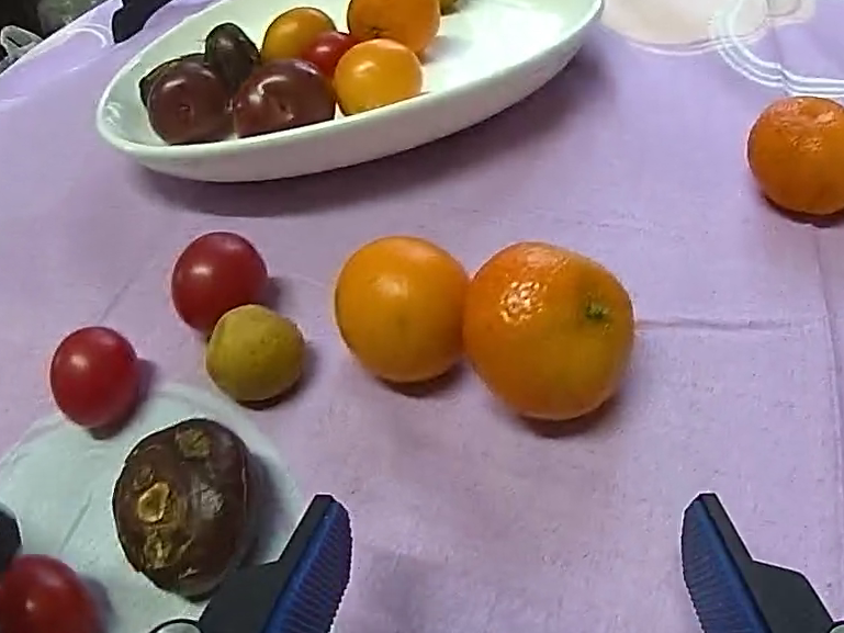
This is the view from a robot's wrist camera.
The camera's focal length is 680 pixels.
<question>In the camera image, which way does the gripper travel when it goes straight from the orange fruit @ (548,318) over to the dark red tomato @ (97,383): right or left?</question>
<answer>left</answer>
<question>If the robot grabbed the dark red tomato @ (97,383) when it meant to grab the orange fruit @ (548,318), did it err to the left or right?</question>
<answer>left</answer>
